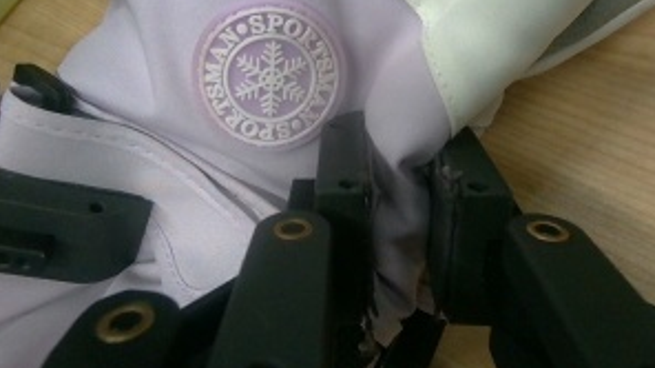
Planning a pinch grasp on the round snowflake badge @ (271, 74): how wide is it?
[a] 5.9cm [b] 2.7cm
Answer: [b]
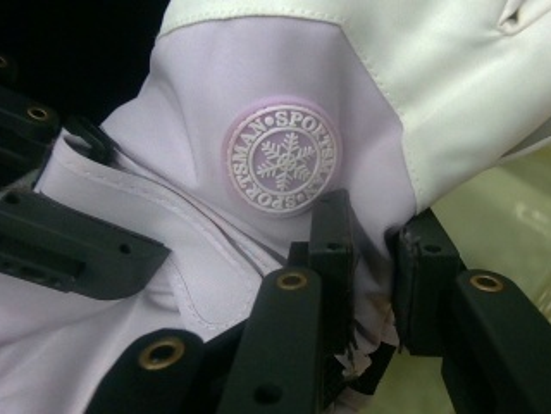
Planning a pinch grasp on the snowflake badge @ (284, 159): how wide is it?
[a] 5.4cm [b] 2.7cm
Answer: [b]
